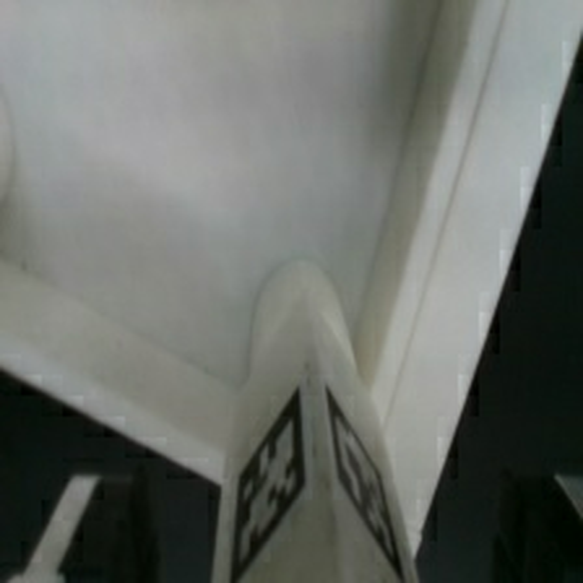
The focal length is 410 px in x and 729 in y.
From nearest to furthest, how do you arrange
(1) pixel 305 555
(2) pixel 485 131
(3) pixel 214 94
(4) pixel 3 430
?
(1) pixel 305 555 → (2) pixel 485 131 → (3) pixel 214 94 → (4) pixel 3 430

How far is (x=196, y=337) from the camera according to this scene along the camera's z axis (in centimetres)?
14.7

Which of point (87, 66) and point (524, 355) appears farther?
point (524, 355)

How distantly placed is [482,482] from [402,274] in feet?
0.259

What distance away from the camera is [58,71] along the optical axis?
127mm

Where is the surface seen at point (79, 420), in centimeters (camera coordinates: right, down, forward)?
(-8.0, 2.8, 15.2)

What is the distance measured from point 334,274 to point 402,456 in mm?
41

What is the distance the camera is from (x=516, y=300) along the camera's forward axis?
15.0 cm

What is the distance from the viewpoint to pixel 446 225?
114 mm

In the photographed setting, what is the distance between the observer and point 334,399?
0.289 feet

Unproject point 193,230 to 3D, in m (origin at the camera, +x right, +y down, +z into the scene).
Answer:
(-0.034, -0.011, 0.139)

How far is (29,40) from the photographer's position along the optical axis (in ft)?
0.410

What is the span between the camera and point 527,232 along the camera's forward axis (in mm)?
145

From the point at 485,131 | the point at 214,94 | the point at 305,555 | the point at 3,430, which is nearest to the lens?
the point at 305,555

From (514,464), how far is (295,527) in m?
0.127

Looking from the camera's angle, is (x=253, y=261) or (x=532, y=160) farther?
(x=253, y=261)

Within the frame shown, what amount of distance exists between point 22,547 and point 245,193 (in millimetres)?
121

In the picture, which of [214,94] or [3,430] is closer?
[214,94]

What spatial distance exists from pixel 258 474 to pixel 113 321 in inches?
3.10

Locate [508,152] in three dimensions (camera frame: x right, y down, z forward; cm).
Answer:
(5.7, -2.0, 11.1)

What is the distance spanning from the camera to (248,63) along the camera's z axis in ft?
0.423

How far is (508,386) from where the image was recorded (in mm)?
157

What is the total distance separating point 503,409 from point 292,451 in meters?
0.110
